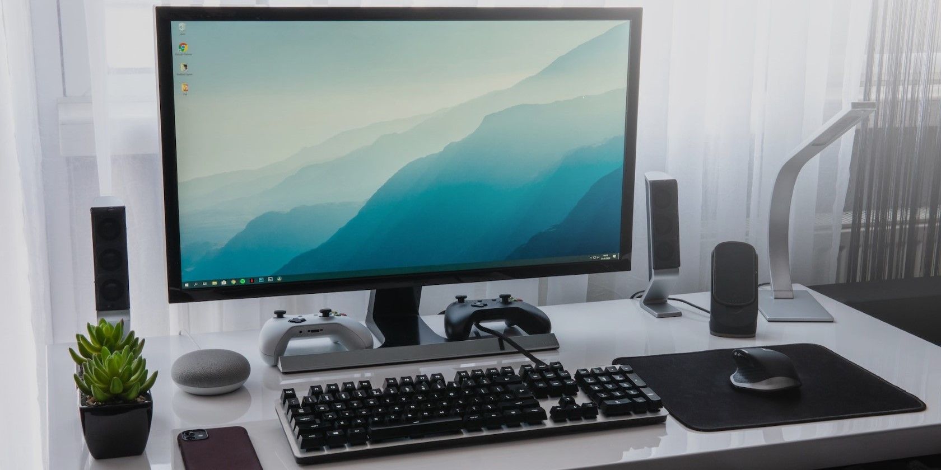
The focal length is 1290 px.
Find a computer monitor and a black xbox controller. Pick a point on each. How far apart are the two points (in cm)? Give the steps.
Computer monitor: at (394, 149), depth ≈ 168.5 cm
Black xbox controller: at (493, 311), depth ≈ 178.2 cm
Difference across the image ≈ 25.4 cm
Depth difference = 178.2 − 168.5 = 9.7 cm
Straight-line distance = √(difference across the image² + depth difference²) = √(25.4² + 9.7²) = 27.2 cm
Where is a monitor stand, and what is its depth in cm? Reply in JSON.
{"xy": [411, 338], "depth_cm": 174.1}
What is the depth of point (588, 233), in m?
1.797
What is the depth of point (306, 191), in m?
1.661
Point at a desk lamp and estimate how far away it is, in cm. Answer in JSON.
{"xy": [781, 222], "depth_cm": 194.8}
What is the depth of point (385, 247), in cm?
171.3
